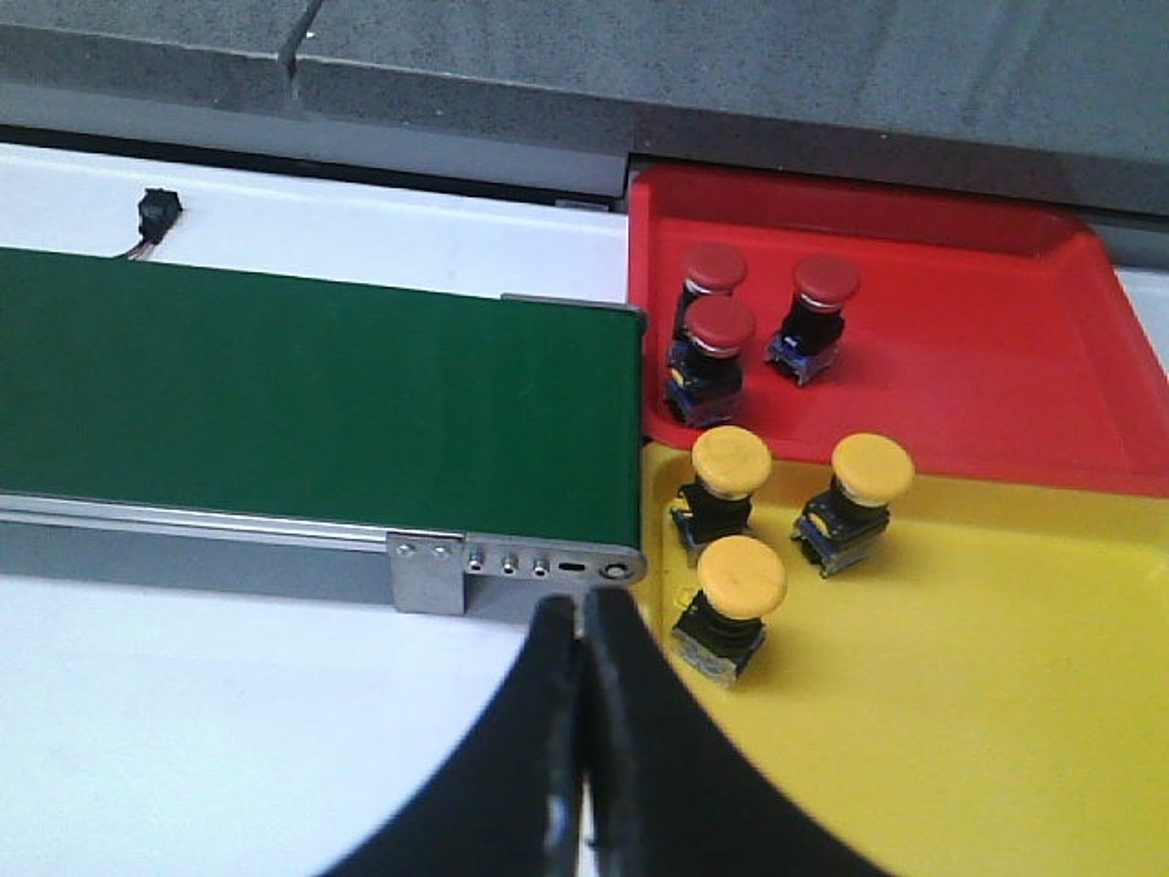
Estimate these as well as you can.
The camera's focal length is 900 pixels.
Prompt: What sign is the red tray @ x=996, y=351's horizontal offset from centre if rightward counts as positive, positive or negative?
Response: Positive

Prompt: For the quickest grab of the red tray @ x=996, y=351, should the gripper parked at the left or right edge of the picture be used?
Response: Right

